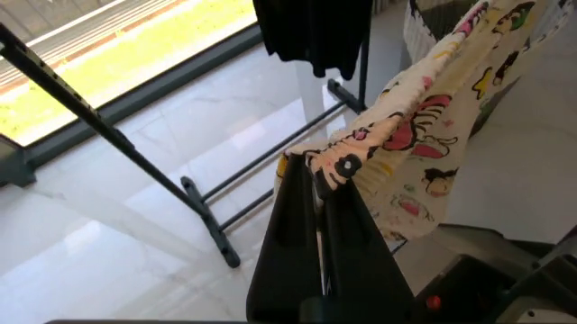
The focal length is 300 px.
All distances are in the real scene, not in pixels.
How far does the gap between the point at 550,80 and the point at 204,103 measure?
1350 mm

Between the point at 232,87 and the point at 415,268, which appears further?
the point at 232,87

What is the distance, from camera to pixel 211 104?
4.224 feet

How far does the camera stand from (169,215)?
1063 mm

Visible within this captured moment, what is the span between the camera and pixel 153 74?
129.9cm

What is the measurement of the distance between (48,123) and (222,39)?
0.799 meters

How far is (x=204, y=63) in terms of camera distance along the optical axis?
1333mm

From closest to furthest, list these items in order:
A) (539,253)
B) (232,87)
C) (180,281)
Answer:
(539,253)
(180,281)
(232,87)

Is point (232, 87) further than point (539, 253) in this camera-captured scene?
Yes

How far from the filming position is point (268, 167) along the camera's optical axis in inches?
44.28

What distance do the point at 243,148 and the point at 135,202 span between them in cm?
45.4

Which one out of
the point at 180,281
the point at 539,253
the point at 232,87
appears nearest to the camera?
the point at 539,253

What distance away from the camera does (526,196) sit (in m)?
0.918

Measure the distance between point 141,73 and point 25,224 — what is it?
731 mm

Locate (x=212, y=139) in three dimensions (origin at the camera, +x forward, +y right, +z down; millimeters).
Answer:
(1209, -307, -100)

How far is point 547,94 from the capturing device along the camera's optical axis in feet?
3.493

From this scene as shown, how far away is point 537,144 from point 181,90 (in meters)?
1.390

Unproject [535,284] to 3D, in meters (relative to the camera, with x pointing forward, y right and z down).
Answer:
(0.421, 0.354, 0.173)

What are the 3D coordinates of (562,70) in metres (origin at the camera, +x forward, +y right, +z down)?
(1.099, 1.020, -0.346)

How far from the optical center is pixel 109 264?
990mm

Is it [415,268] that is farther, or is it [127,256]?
[127,256]

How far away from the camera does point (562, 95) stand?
3.448 feet

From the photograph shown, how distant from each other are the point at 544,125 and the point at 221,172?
3.788 feet
